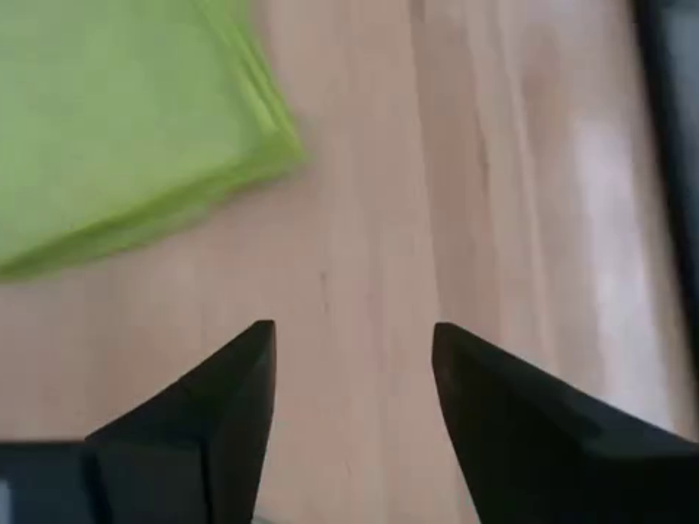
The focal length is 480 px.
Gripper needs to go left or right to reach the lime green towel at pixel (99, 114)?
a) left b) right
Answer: a) left
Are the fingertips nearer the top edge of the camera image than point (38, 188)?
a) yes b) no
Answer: b) no
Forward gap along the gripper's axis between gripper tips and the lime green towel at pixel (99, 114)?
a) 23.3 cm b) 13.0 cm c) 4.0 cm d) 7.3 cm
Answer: b) 13.0 cm
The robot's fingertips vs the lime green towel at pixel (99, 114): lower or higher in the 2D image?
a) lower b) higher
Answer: a) lower
